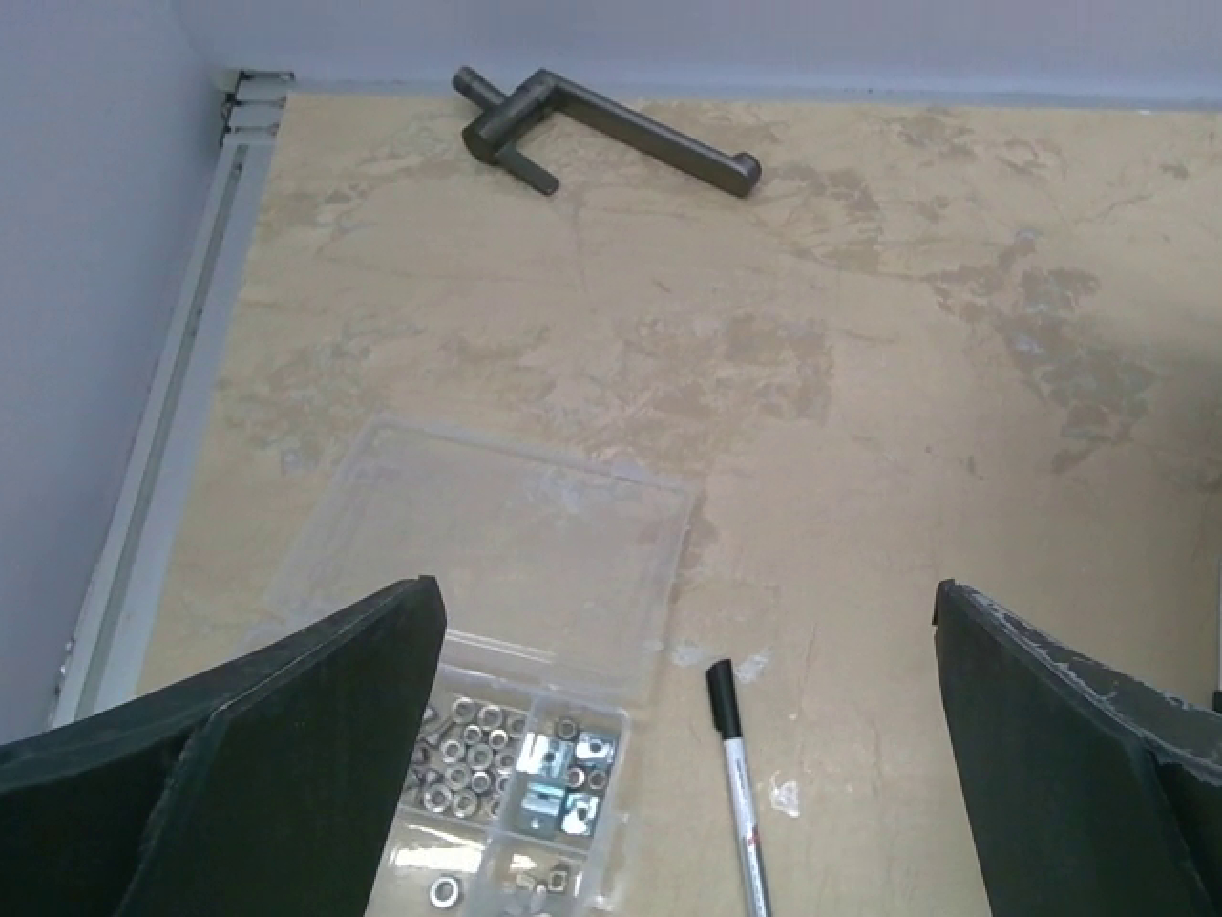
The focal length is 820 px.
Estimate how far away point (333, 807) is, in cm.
10.5
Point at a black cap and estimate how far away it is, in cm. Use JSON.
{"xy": [722, 682], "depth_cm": 43.9}
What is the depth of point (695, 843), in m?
0.41
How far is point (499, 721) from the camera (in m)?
0.42
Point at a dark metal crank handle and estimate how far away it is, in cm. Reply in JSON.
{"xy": [548, 94], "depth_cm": 61.5}
